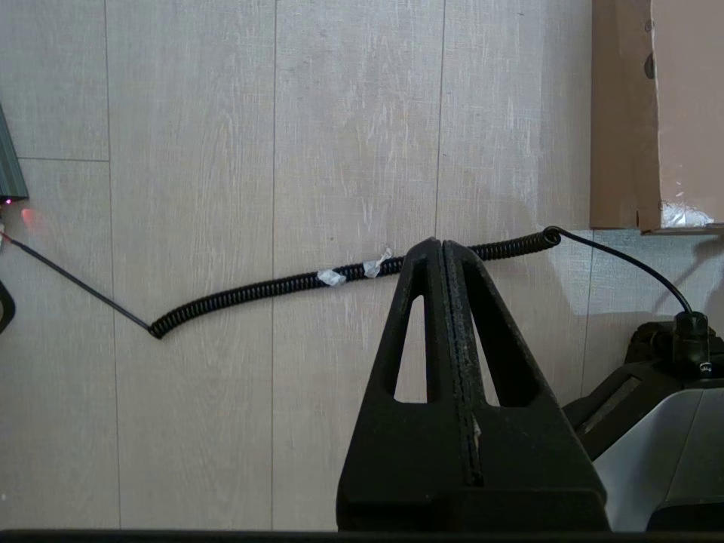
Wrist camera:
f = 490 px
how far point (384,181) from point (658,164)
(1) 62.0 centimeters
(2) 31.2 centimeters
2
depth from camera for point (304,271)
(1) 91.8 centimeters
(2) 64.6 centimeters
(3) 130.6 centimeters
2
How far off is point (262,105) from whoever took this picture?
(1) 112.6 centimeters
(2) 62.8 centimeters
2
Need to know the nearer one: point (658,164) or point (7,267).
(1) point (7,267)
(2) point (658,164)
2
is the camera less than 100 centimeters away from point (337,159)
(1) No
(2) Yes
2
How far into the scene is point (562,271), counting from the camera?
(1) 62.8 centimeters
(2) 120.5 centimeters
(3) 17.0 centimeters
(4) 32.7 centimeters
1
Using depth, how far is point (562,271) from point (7,267)?
(1) 71.9 centimeters
(2) 27.1 centimeters
(3) 44.1 centimeters
(4) 117.2 centimeters
1
